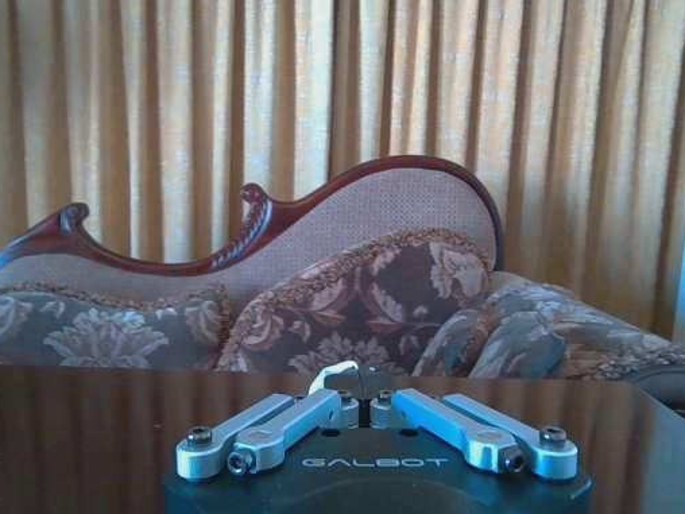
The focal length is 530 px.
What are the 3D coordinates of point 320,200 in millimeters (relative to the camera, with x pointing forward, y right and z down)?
(1695, -71, -182)

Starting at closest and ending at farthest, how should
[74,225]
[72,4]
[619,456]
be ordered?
1. [619,456]
2. [74,225]
3. [72,4]

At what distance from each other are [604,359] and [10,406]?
0.87 m

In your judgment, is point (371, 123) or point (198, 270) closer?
point (198, 270)

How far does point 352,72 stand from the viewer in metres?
2.17

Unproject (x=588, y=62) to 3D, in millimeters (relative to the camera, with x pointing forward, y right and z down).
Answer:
(2215, 1027, -812)

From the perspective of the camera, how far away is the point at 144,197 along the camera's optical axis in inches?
85.73

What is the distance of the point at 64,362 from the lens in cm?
136.8

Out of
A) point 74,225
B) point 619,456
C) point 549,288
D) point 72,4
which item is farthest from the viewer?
point 72,4

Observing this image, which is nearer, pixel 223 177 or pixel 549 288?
pixel 549 288

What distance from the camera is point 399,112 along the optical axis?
2222 millimetres

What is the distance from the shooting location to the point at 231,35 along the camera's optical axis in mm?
2096

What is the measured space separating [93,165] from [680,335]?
2.34 m

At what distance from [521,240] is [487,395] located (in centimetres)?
193.2

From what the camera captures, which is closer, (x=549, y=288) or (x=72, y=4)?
(x=549, y=288)

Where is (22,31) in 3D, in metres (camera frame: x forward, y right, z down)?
(2.053, -1.270, -0.895)

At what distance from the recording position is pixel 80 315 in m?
1.42

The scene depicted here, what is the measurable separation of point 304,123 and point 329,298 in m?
0.97

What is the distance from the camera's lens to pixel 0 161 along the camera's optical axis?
83.81 inches

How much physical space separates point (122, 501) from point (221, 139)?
6.488 ft

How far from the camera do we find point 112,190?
2.16 meters

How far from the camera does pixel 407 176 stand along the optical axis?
166.6 centimetres

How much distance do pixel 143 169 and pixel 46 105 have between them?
0.46 meters
